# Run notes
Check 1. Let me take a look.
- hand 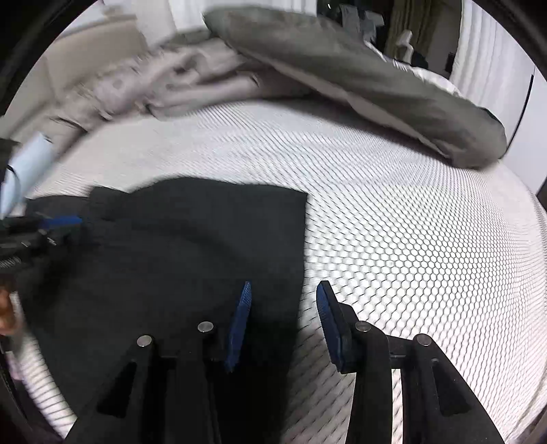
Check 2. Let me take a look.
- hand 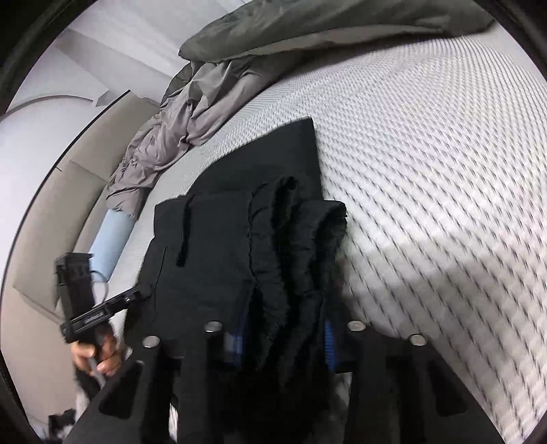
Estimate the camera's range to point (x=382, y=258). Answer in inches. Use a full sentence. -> In this image, the depth of point (x=382, y=258) is roughly 4 inches.
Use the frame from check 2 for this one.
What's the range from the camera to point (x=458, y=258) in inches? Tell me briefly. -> The image puts point (x=458, y=258) at a depth of 3 inches.
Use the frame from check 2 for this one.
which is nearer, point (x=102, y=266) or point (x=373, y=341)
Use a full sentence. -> Of point (x=102, y=266) and point (x=373, y=341), nearest the camera position is point (x=373, y=341).
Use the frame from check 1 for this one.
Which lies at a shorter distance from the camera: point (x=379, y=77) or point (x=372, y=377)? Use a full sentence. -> Comparing how far point (x=379, y=77) and point (x=372, y=377) are from the camera, the nearer is point (x=372, y=377).
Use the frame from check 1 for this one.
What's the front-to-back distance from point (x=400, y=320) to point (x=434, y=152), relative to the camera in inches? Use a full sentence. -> Subtracting the depth of point (x=400, y=320) from that of point (x=434, y=152) gives 8 inches.
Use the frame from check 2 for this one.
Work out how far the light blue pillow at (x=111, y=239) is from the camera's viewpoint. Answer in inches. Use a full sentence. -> Seen from the camera, the light blue pillow at (x=111, y=239) lies at a depth of 30 inches.
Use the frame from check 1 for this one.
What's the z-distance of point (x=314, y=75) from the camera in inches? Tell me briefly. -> The image puts point (x=314, y=75) at a depth of 12 inches.
